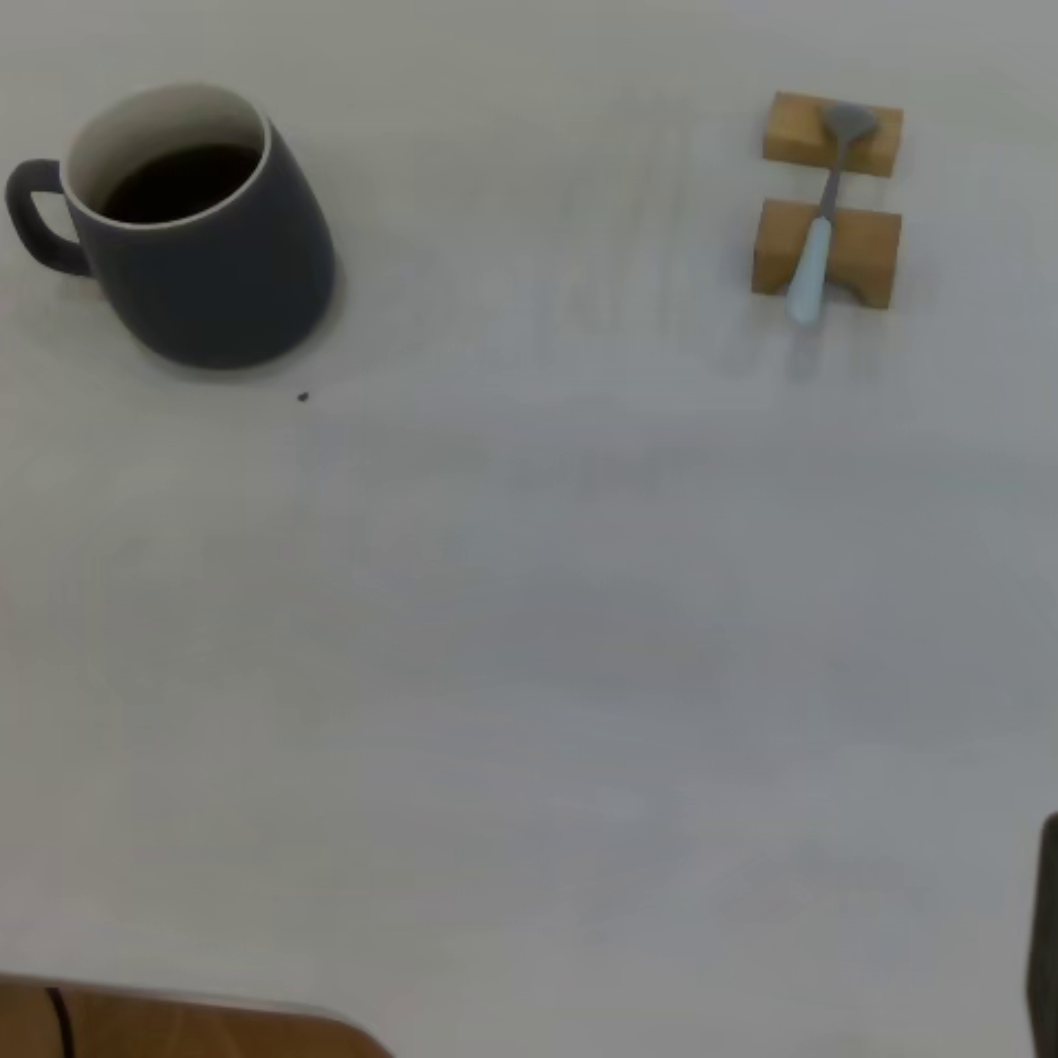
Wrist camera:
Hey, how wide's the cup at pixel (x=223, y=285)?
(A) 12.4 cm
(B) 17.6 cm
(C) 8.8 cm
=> (C) 8.8 cm
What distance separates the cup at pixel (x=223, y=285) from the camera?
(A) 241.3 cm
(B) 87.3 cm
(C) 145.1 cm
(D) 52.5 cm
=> (D) 52.5 cm
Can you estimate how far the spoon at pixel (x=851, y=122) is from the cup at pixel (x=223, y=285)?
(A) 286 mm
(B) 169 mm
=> (A) 286 mm
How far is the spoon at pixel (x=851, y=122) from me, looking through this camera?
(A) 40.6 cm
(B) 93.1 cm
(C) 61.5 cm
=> (C) 61.5 cm
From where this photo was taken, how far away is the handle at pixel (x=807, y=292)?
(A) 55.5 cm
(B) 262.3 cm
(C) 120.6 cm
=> (A) 55.5 cm
